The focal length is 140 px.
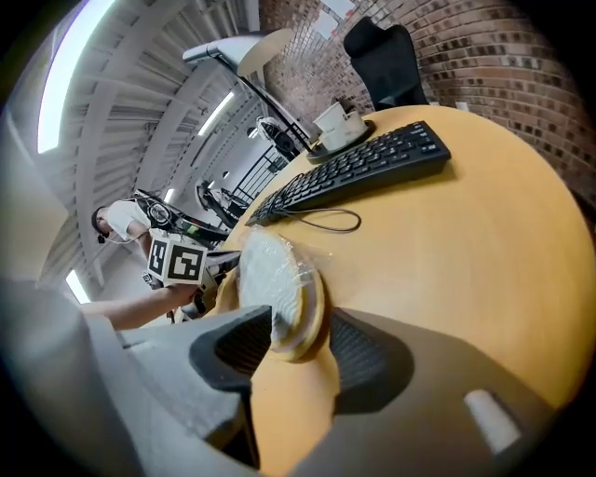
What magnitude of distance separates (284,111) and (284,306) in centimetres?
509.9

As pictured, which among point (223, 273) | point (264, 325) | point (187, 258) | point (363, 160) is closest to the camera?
point (264, 325)

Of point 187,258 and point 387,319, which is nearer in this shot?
point 387,319

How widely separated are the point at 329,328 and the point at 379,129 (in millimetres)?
346

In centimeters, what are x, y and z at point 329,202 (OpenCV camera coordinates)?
(4.2, -5.0, 19.0)

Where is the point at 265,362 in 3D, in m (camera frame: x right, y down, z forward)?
(-0.035, 0.133, 0.119)

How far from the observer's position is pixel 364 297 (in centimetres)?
9.7

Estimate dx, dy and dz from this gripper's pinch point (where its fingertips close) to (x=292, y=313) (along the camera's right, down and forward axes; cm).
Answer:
(0.2, 1.2, 0.6)

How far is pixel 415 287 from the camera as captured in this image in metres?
0.07

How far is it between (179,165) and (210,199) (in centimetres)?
350.6

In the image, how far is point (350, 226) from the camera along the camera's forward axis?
0.484 feet

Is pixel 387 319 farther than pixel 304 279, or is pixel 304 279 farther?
pixel 304 279

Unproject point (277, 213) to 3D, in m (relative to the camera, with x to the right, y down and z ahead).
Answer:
(-0.039, -0.046, 0.260)

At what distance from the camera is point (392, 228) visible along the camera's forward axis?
0.11 meters

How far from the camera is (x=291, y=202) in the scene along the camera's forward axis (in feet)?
0.75

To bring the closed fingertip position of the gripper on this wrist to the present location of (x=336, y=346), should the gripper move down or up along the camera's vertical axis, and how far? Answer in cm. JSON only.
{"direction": "down", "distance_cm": 2.0}

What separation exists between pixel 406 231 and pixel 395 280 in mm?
42

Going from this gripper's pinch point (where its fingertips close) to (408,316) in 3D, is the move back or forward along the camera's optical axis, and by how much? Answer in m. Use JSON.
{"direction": "back", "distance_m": 0.038}

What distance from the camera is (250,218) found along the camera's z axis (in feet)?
1.30

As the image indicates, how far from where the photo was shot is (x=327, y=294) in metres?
0.12

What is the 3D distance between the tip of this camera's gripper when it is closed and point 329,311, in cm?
3.4

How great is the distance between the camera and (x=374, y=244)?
115 millimetres

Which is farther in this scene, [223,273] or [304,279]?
[223,273]

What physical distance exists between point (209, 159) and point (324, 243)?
17.777 ft

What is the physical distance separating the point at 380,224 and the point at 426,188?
2.28 inches

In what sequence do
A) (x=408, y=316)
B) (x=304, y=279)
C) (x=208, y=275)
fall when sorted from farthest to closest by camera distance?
(x=208, y=275) → (x=304, y=279) → (x=408, y=316)

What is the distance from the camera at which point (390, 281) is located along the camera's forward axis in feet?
0.29
